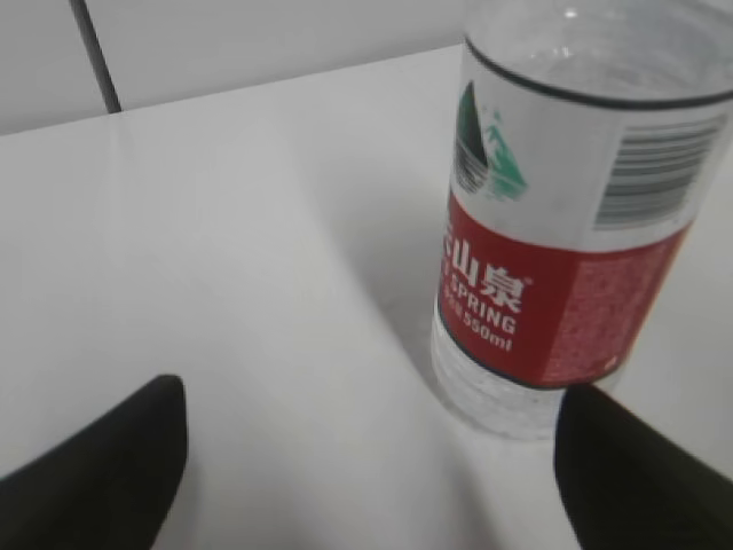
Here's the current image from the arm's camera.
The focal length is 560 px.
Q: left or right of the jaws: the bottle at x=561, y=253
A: right
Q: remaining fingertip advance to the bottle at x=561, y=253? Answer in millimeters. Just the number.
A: 16
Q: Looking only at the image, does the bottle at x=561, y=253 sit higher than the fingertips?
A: yes
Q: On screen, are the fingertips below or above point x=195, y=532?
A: above
